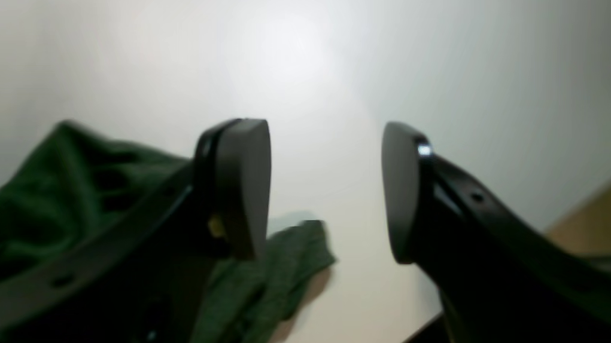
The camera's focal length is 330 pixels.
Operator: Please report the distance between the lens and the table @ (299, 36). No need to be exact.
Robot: 0.31 m
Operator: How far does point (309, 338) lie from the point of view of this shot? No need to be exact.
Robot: 0.23 m
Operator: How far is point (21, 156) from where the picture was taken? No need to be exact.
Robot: 0.23 m
